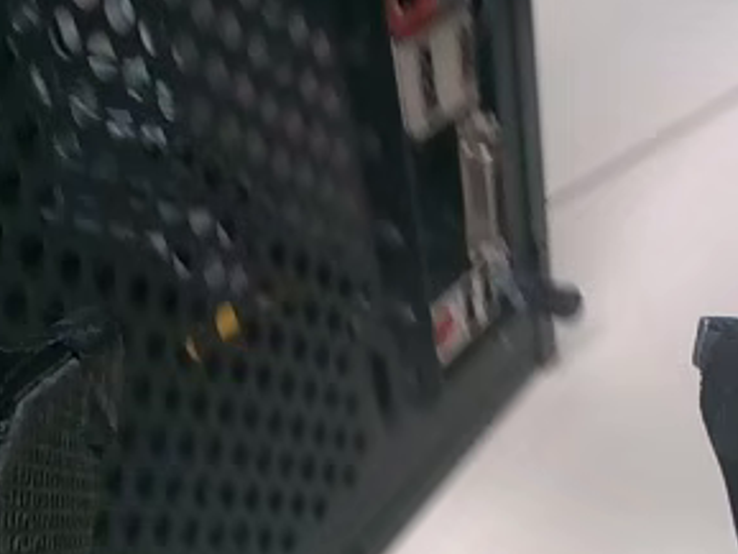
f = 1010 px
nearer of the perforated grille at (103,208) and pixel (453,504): perforated grille at (103,208)
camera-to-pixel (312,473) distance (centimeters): 20.3
